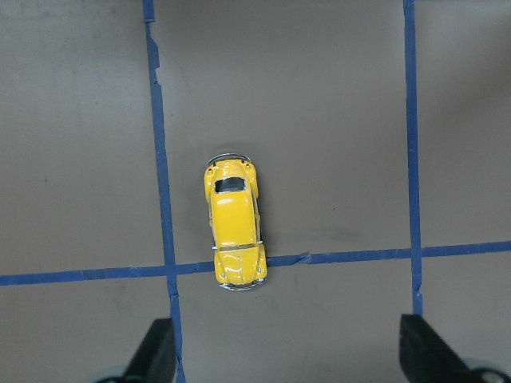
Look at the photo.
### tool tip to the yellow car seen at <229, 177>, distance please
18.2 cm

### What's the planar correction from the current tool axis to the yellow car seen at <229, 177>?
left by 3.7 cm, then up by 5.6 cm

